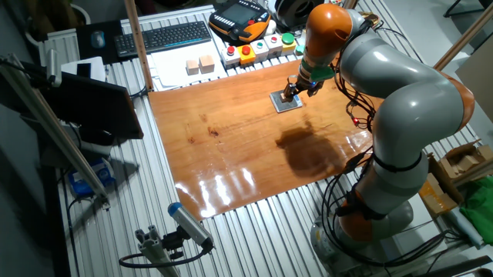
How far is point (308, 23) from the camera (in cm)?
100.4
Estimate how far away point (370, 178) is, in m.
0.898
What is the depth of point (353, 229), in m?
0.952
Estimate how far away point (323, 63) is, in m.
1.082
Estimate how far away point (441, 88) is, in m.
0.715
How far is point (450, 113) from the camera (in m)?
0.702
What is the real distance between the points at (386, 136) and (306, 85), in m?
0.513
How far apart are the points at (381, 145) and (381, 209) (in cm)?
21.9
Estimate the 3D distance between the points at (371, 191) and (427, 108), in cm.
28.7
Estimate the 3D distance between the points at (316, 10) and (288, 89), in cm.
33.4
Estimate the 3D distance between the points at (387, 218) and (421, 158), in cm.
21.0
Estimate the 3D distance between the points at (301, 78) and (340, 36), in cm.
25.3
